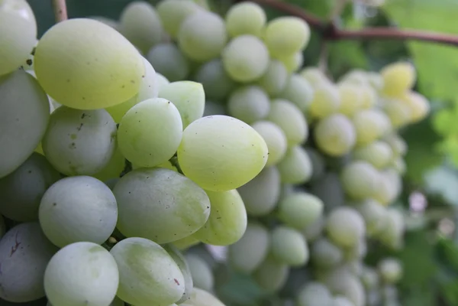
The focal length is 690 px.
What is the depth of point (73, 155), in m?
0.165
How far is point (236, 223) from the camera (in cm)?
18.3
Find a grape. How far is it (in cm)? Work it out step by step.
Pixel: (88, 65)
Edges: (35, 50), (141, 79)
Size in the image = √((141 - 35)² + (79 - 50)²) = 110 px
True size ≈ 2.5 cm
Depth = focal length · true size / size in the image = 690 · 2.5 / 110 = 15.7 cm
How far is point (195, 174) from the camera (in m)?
0.170
